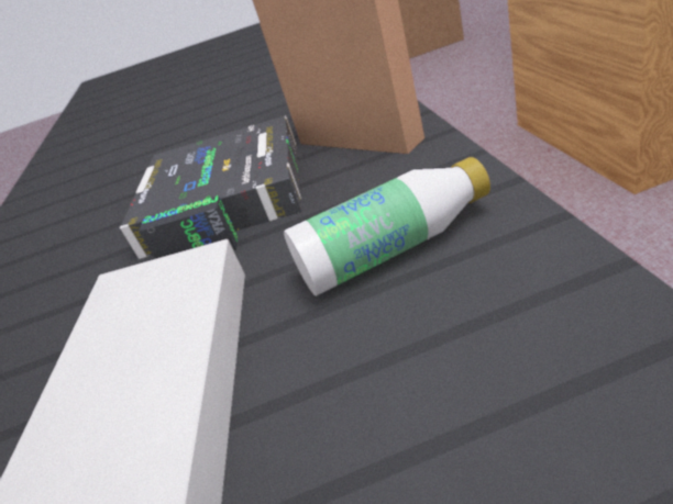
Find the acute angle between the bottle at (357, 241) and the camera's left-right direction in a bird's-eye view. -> 24 degrees
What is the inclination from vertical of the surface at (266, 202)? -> 0 degrees
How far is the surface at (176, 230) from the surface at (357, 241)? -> 6.3 inches
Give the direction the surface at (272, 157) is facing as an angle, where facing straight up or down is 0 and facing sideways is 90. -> 0 degrees
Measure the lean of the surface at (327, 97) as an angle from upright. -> 0 degrees
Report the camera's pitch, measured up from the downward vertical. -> 56 degrees
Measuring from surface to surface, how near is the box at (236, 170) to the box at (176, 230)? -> 0.4 inches
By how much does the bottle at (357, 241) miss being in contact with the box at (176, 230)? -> 2.9 inches
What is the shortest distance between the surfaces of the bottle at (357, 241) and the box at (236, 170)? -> 3.1 inches
